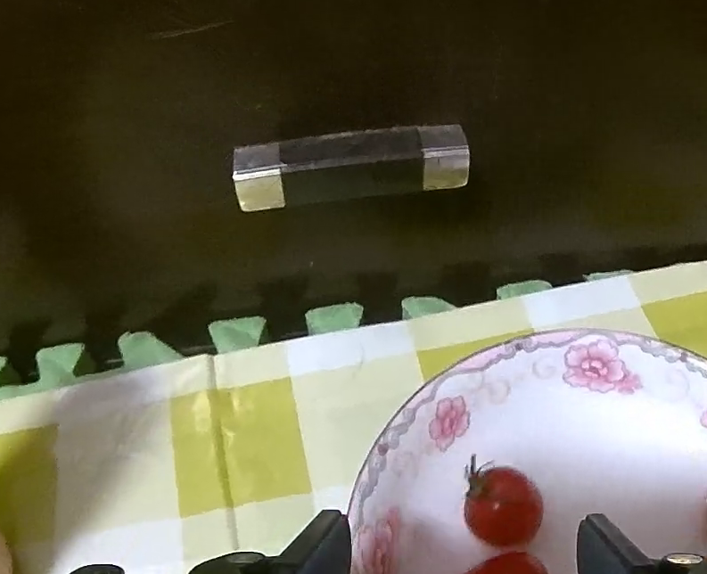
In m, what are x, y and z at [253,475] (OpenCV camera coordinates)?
(-0.041, 0.074, 0.257)

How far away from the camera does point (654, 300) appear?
0.988 ft

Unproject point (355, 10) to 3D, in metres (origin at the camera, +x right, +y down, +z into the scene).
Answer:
(-0.002, -0.099, 0.224)

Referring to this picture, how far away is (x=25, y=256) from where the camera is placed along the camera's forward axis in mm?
274

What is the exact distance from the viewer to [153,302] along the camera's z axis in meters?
0.302

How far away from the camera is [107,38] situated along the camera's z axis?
0.219m

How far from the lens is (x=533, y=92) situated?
25.2 cm

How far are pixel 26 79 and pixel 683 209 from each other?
297 mm

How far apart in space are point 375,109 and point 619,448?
164 mm

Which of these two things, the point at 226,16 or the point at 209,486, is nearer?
the point at 226,16

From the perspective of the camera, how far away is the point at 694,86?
25.3cm

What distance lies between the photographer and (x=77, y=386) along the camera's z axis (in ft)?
0.962

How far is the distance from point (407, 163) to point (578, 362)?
0.338ft

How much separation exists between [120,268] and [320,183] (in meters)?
0.102

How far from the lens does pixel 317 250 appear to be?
0.969ft

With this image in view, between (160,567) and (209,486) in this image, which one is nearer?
(160,567)

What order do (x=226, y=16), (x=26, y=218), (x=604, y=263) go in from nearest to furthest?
(x=226, y=16)
(x=26, y=218)
(x=604, y=263)
